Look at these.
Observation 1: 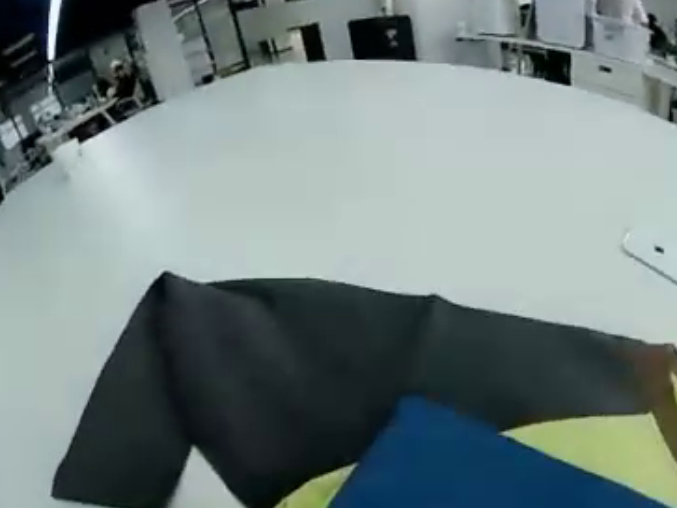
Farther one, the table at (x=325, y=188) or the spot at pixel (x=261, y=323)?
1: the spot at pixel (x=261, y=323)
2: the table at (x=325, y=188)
2: the table at (x=325, y=188)

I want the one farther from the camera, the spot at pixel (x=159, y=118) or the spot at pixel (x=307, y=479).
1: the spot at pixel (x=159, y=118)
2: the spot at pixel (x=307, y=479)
1: the spot at pixel (x=159, y=118)

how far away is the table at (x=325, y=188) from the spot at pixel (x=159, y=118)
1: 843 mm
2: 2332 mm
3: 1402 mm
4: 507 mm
1: 843 mm

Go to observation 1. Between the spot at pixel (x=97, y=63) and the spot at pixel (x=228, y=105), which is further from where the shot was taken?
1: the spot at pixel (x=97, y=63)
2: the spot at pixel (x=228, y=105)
1: the spot at pixel (x=97, y=63)

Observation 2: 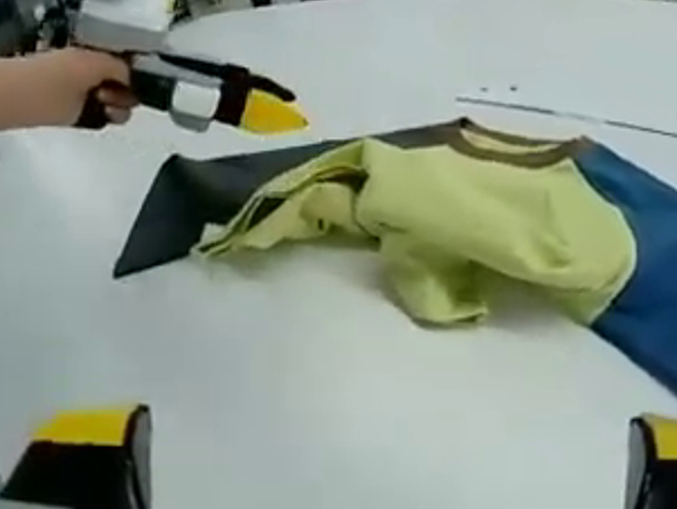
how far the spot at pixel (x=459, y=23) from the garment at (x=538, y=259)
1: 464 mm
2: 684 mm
2: 684 mm

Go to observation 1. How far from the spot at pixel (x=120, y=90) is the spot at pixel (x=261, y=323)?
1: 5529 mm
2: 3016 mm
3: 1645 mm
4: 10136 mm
1: 5529 mm

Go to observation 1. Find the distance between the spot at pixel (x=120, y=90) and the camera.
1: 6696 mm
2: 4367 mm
2: 4367 mm

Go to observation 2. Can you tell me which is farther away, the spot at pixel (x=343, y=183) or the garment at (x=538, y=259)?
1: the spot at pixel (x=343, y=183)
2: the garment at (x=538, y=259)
1: the spot at pixel (x=343, y=183)

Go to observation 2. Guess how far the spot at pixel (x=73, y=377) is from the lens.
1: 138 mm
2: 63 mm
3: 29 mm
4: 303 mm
4: 303 mm

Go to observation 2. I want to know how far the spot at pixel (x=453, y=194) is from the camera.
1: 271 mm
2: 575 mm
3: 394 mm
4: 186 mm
1: 271 mm

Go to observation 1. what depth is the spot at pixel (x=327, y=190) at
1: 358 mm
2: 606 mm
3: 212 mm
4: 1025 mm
1: 358 mm

